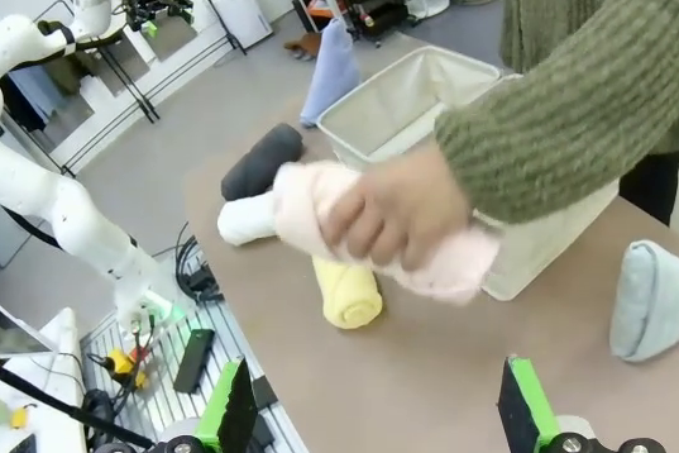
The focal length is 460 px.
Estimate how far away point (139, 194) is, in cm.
296.2
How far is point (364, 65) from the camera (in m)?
2.943
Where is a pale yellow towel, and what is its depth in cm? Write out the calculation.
Position in the image: (354, 304)
Endpoints: (323, 295), (376, 284)
Apparent size = sqrt((376 - 323)^2 + (295 - 284)^2) = 54 px
Real size: about 7.8 cm
Depth = focal length * real size / apparent size = 460 * 7.8 / 54 = 66.4 cm
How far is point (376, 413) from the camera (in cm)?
58.7
